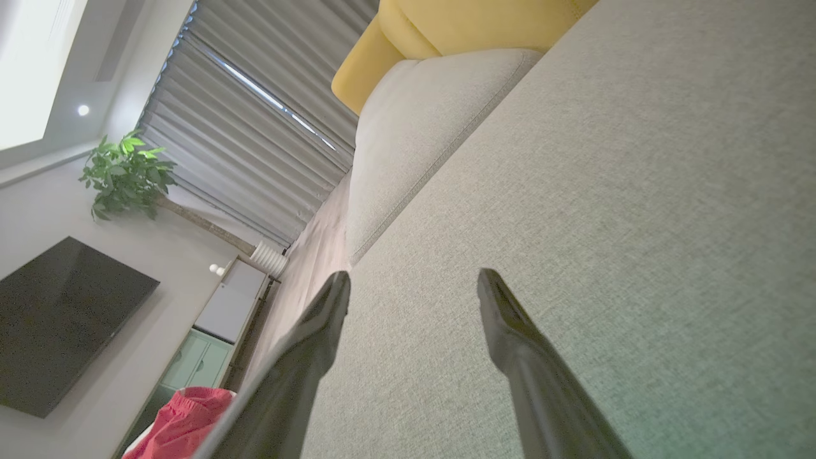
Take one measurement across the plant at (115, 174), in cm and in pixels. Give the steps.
Physical size ≈ 76.2 cm
Opposite edges: (82, 175), (173, 173)
Size in the image = √((173 − 82)² + (175 − 173)²) = 91 px
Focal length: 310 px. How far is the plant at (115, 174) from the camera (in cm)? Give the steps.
Distance = focal length × physical size / size in the image = 310 × 76.2 / 91 = 259.6 cm
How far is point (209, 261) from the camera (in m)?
3.171
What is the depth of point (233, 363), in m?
2.641
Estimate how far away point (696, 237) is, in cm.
13.5
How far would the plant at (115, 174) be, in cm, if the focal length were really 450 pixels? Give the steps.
Distance = focal length × physical size / size in the image = 450 × 76.2 / 91 = 376.8 cm
